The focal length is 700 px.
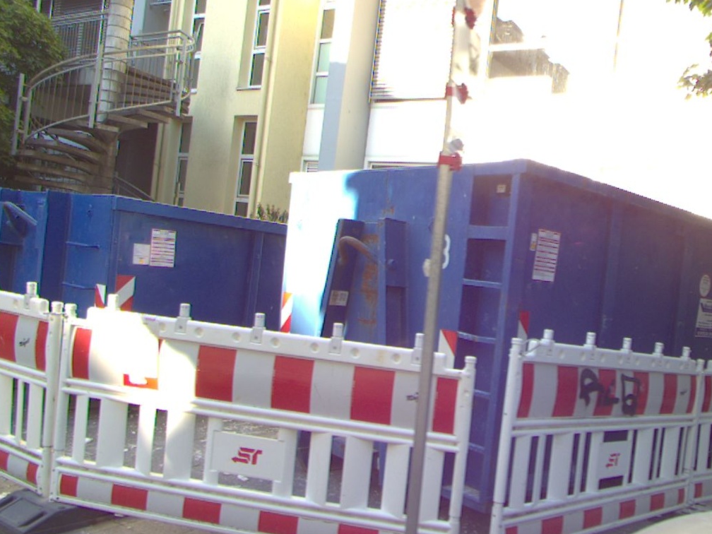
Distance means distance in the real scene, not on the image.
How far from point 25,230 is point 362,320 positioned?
3625 millimetres

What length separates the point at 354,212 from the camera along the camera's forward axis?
495cm

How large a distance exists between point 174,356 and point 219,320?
2863mm

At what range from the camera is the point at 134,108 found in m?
12.2

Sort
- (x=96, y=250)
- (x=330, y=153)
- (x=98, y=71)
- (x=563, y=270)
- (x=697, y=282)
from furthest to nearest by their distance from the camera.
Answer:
(x=330, y=153), (x=98, y=71), (x=96, y=250), (x=697, y=282), (x=563, y=270)

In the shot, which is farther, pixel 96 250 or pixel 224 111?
pixel 224 111

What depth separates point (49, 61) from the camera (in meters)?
13.7

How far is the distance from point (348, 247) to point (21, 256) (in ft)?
11.7

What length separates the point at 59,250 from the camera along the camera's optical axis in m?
6.20

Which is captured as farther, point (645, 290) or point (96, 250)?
point (96, 250)

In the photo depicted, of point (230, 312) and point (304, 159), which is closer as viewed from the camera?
point (230, 312)

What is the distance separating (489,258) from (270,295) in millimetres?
3158

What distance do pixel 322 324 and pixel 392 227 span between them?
879 mm

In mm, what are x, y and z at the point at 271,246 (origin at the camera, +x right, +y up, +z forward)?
(-754, 175, 6768)

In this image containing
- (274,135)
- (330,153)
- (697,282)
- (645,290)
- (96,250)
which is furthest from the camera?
(274,135)

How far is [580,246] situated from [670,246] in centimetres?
112

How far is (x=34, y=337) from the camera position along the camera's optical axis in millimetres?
3949

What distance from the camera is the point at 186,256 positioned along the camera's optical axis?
6182 mm

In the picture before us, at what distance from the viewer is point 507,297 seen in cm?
377

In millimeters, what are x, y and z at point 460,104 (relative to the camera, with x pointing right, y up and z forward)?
(366, 542, 2421)

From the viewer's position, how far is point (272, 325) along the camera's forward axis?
22.4 ft

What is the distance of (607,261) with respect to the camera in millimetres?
4308

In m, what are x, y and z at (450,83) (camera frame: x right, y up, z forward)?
(0.33, 0.62, 2.44)
